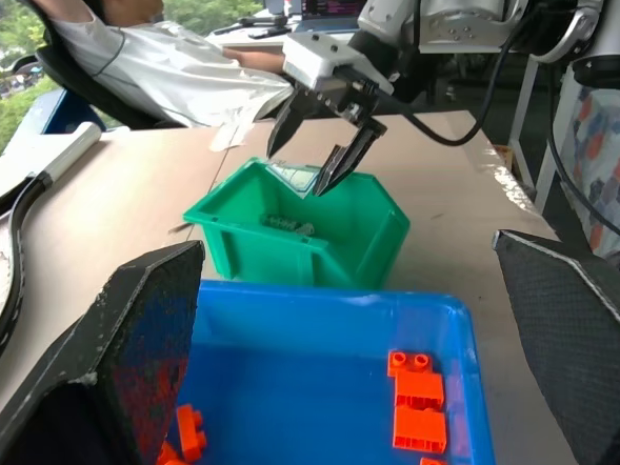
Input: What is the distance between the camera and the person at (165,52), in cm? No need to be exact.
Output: About 98 cm.
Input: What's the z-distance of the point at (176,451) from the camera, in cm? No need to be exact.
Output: The camera is 24 cm from the point at (176,451).
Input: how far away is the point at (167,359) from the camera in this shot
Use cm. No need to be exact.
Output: I'd estimate 8 cm.
